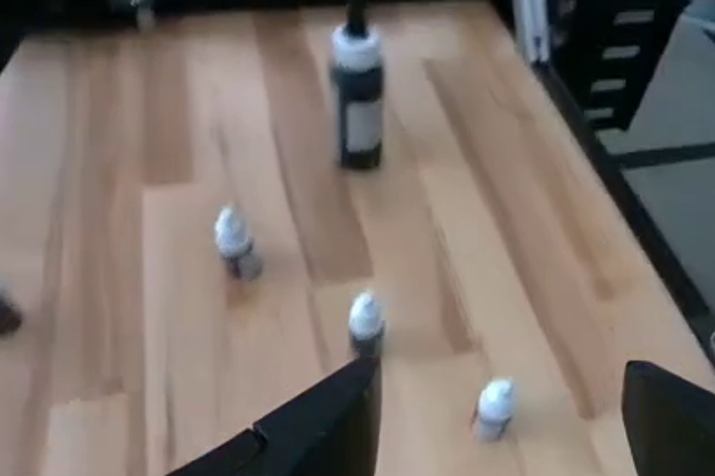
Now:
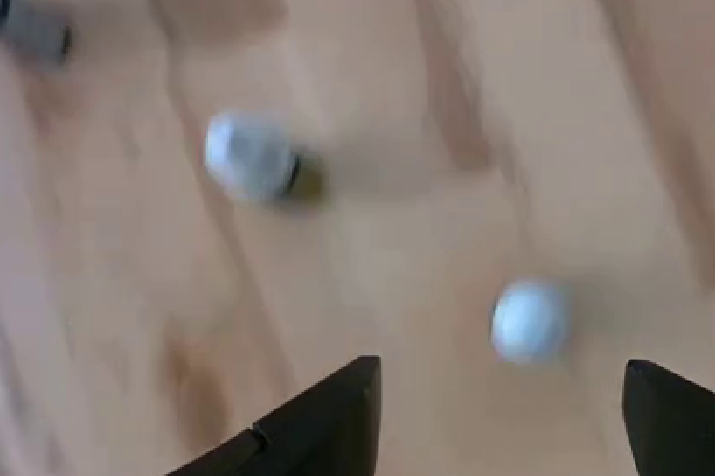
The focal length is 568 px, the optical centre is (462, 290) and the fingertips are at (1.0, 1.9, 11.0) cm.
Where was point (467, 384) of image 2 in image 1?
[458, 463]
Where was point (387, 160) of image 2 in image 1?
[419, 341]
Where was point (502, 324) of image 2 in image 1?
[484, 405]
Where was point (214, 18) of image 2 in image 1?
[337, 270]
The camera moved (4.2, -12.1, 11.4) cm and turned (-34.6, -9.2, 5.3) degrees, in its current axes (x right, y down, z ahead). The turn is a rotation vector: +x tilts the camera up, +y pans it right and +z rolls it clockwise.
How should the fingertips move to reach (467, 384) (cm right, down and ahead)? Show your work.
In image 1: (458, 463)
Lens distortion: small
With the camera's turn undone = (458, 463) rotated by (34.6, 9.2, -5.3) degrees = (553, 104)
Parallax in y = 104 - 384 = -280 px
Pixels from centre = 104 - 290 = -186 px
Depth = (focal length × move down - pixels from centre × move ahead) / parallax = (568 × (-12.1) - (-186) × 11.4) / (-280) = (-6872.8 - (-2120.4)) / (-280) = -4752.4 / (-280) = 17.0 cm
Right of the camera = (x - centre x) × depth / focal length = (467 - 462) × 17.0 / 568 = 0.1 cm
Down from the camera = (y - centre y) × depth / focal length = (384 - 290) × 17.0 / 568 = 2.8 cm
From the fingertips = (right, down, depth) - fingertips = (0.1, 2.8, 17.0) - (1.0, 1.9, 11.0) = (-0.9, 0.9, 6.0) cm
Would closing now pinch that exact spot? no
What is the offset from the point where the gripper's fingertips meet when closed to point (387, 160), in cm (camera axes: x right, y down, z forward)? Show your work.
In image 1: (419, 341)
Lens distortion: small
With the camera's turn undone = (419, 341) rotated by (34.6, 9.2, -5.3) degrees = (501, -32)
Parallax in y = -32 - 160 = -192 px
Pixels from centre = -32 - 290 = -322 px
Depth = (focal length × move down - pixels from centre × move ahead) / parallax = (568 × (-12.1) - (-322) × 11.4) / (-192) = (-6872.8 - (-3670.8)) / (-192) = -3202 / (-192) = 16.7 cm
Right of the camera = (x - centre x) × depth / focal length = (387 - 462) × 16.7 / 568 = -2.2 cm
Down from the camera = (y - centre y) × depth / focal length = (160 - 290) × 16.7 / 568 = -3.8 cm
From the fingertips = (right, down, depth) - fingertips = (-2.2, -3.8, 16.7) - (1.0, 1.9, 11.0) = (-3.2, -5.7, 5.7) cm
Would closing now pinch that exact spot? no
